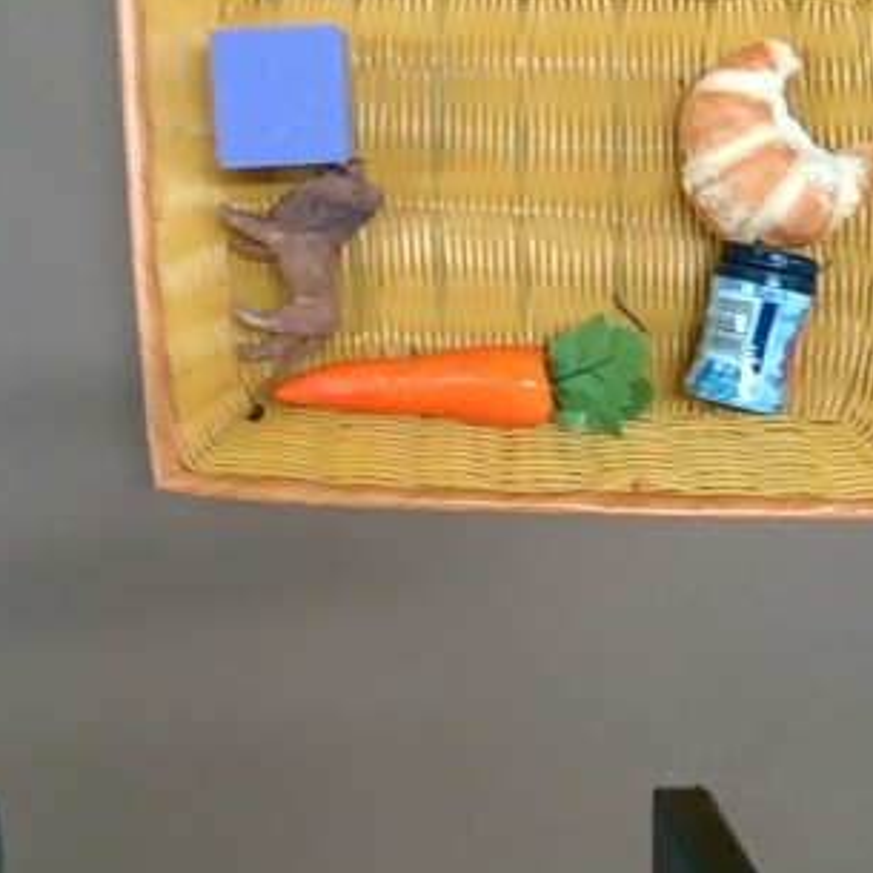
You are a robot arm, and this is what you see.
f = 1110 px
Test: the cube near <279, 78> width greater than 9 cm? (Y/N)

N.

